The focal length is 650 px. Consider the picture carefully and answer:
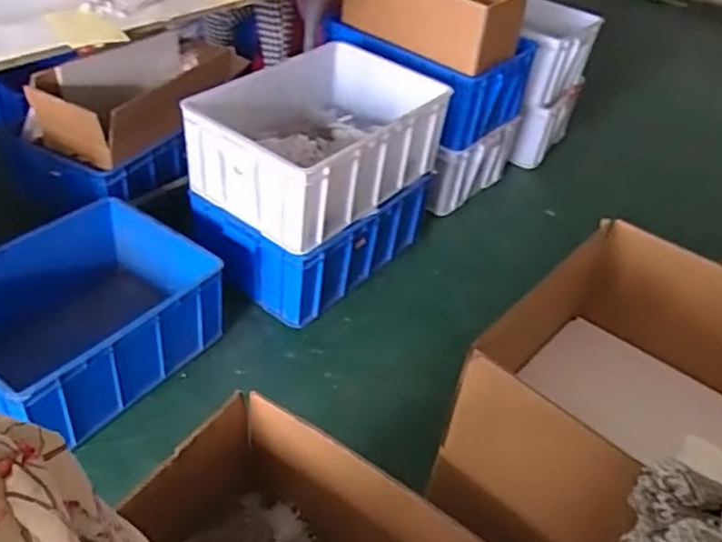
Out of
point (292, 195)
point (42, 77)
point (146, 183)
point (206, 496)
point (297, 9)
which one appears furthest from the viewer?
point (297, 9)

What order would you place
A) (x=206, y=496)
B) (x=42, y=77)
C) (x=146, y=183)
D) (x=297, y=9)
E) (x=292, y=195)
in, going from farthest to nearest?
(x=297, y=9) → (x=146, y=183) → (x=42, y=77) → (x=292, y=195) → (x=206, y=496)

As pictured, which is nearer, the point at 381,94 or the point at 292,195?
the point at 292,195

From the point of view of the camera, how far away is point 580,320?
1177mm

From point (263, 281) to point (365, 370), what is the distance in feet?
1.125

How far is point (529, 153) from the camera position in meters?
2.445

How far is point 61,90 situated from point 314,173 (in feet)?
2.436

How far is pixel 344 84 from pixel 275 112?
235mm

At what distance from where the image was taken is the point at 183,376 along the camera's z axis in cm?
152.3

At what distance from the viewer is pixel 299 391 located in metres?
1.568

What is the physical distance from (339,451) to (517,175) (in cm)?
172.2

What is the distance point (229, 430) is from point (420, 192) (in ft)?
3.289

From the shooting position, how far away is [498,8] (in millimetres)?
1815

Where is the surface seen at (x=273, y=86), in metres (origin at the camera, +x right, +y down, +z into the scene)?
(-0.239, -0.502, 1.778)

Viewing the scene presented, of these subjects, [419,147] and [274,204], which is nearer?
[274,204]

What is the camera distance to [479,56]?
6.275 feet

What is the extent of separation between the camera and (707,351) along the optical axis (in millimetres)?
1060

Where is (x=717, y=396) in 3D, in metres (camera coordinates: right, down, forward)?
(0.572, 0.200, 1.069)

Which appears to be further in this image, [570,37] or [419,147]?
[570,37]

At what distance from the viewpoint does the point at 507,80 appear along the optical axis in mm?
1987

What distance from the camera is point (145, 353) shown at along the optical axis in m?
1.417

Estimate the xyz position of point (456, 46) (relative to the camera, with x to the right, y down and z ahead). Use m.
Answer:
(0.284, -0.669, 1.964)

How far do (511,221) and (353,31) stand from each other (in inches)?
31.80
